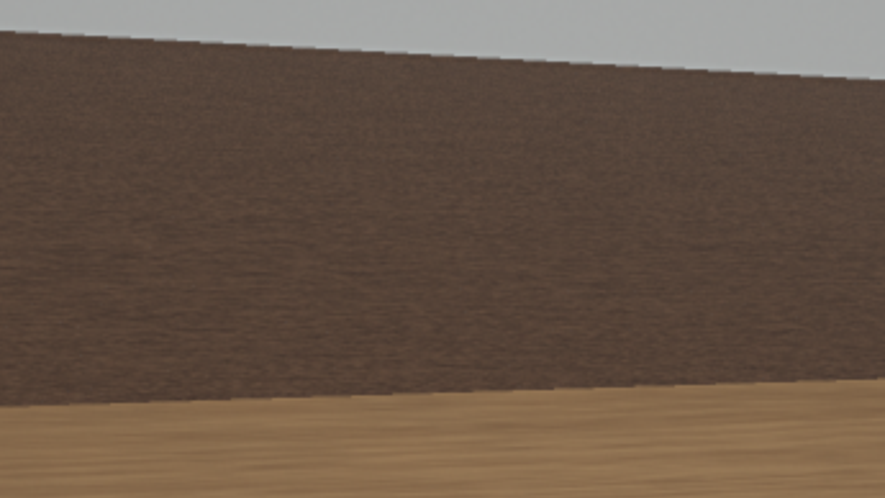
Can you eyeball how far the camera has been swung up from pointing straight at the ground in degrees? 74°
